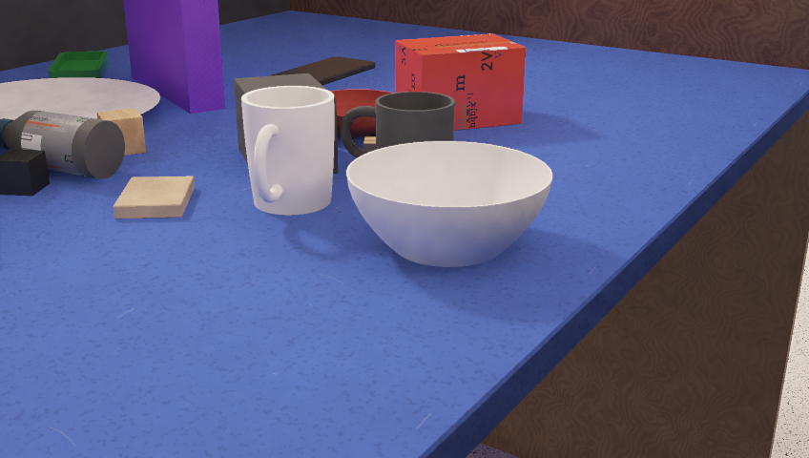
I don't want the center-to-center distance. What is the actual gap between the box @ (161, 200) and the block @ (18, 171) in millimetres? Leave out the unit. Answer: 82
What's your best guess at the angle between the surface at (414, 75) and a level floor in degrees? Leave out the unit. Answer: 90
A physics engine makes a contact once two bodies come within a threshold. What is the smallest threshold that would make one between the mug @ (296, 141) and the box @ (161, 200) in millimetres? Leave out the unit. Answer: 57
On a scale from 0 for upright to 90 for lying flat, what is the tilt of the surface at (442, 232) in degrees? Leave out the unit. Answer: 24
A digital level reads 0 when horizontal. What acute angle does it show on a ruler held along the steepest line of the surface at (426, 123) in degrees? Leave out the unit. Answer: 90
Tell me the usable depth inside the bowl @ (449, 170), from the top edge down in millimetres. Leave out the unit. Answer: 56
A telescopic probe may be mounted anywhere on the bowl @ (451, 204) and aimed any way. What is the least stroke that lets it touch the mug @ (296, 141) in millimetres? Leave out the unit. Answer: 48
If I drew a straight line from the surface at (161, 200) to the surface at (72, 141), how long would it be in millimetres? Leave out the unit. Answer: 128
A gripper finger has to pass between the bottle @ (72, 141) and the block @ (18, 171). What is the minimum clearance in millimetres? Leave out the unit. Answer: 9
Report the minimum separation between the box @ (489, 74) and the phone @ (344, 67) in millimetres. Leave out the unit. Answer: 168
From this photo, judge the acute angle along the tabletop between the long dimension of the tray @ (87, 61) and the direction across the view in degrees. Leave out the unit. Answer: 79
